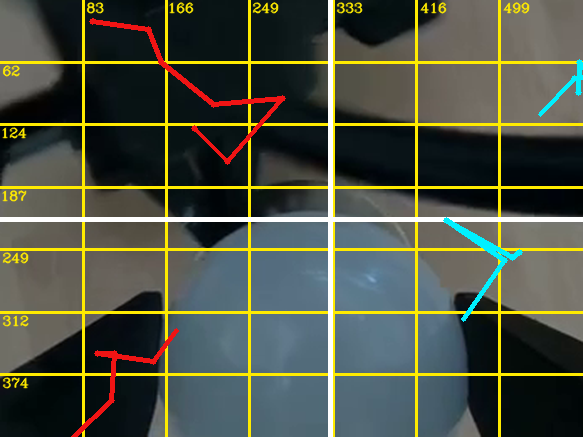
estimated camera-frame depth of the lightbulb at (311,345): 3.7 inches
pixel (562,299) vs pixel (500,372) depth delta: 5.8 inches
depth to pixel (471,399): 3.9 inches
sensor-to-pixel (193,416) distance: 3.8 inches
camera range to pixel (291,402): 3.7 inches
